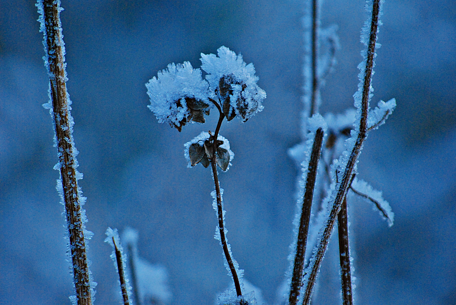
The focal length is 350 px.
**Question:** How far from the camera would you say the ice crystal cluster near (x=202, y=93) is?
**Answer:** 99 mm.

